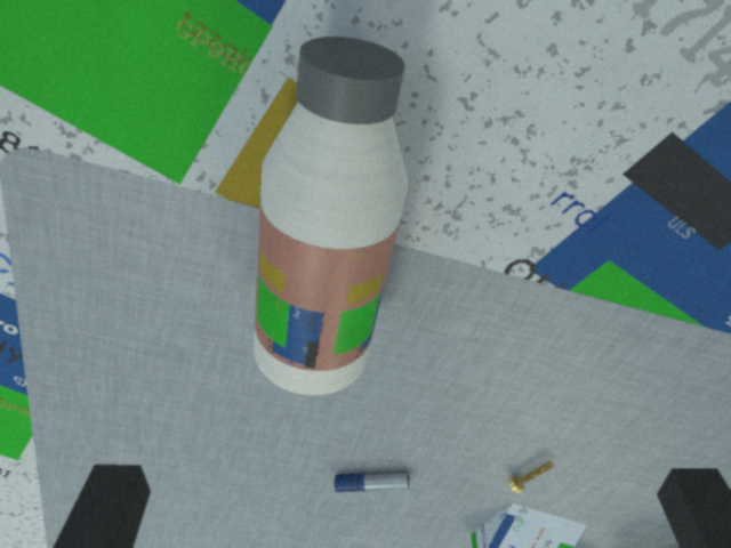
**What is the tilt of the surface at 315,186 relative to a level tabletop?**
28°

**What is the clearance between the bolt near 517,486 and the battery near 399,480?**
57 millimetres

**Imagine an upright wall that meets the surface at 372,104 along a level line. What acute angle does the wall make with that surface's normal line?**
29°

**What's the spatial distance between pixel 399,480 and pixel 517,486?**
70 millimetres

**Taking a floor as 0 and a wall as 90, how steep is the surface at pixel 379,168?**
48°

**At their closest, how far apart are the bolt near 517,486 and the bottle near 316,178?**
150 millimetres

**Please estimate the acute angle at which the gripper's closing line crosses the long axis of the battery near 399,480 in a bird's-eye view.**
10°

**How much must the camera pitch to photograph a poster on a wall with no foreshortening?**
49°

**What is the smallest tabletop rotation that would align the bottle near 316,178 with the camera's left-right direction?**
81°

